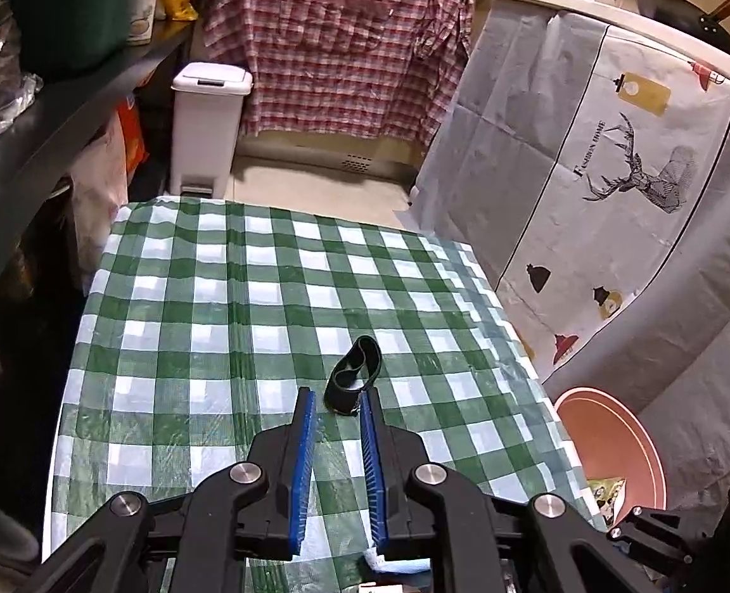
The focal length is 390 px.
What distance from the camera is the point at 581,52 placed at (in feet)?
2.01

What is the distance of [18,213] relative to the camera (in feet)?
0.54

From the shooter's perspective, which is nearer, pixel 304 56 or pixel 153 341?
pixel 153 341

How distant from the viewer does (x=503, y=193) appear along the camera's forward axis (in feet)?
2.91

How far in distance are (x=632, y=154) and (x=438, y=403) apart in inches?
22.84

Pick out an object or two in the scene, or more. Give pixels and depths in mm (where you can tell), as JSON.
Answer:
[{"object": "white pedal bin", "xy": [208, 125], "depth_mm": 838}, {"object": "blue wrapper", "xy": [396, 566]}, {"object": "green box", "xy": [80, 1]}]

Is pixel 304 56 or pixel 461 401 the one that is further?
pixel 304 56

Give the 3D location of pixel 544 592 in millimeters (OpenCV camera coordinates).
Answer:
(32, 51, 48)

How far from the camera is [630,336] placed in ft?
1.71

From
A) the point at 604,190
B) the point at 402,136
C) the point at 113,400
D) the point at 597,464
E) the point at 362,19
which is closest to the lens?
the point at 113,400

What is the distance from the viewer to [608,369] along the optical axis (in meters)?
0.56

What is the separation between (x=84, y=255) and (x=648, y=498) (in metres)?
0.92

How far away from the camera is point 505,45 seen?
2.801 feet

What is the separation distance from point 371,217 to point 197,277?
0.91 meters

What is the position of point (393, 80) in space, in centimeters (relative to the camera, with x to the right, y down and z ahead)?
(9.6, -67.2, 108.0)

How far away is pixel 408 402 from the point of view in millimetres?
336

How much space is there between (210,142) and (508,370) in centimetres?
86.1

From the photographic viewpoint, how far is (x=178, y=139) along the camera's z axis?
0.84 meters
